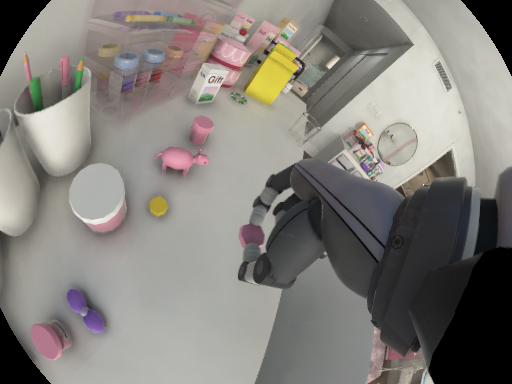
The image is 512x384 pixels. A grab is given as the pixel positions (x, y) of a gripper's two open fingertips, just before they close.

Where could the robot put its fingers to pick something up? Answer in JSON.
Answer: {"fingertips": [[184, 128], [212, 140]]}

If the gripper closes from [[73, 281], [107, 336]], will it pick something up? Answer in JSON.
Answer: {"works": true}

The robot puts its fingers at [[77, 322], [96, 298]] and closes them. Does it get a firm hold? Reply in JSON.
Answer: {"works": true}

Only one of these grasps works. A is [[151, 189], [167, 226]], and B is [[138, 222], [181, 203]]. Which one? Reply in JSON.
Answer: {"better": "A", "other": "blocked"}

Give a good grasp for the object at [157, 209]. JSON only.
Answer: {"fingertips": [[150, 223], [164, 192]]}

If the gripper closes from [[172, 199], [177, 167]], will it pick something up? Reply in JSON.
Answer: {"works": false, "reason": "finger_hits_object"}

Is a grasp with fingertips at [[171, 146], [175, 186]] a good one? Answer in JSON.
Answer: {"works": true}

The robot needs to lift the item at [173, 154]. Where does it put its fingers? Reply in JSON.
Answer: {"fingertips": [[194, 153], [195, 179]]}

